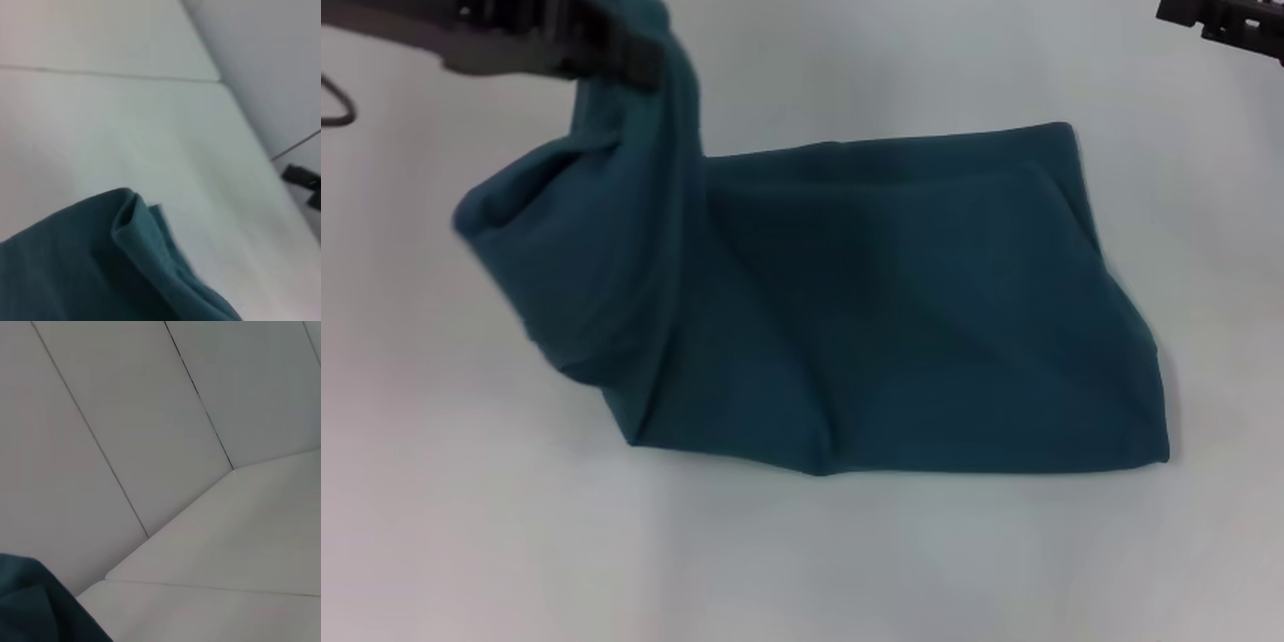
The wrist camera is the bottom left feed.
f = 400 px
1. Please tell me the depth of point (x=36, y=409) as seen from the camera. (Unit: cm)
96.8cm or so.
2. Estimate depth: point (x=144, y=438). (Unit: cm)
Around 113.1cm.
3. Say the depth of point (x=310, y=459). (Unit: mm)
Estimated at 1029mm.
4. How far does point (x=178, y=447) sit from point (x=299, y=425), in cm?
~34.1cm
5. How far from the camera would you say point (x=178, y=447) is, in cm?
About 119.7cm from the camera.
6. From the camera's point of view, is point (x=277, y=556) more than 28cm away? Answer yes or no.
yes
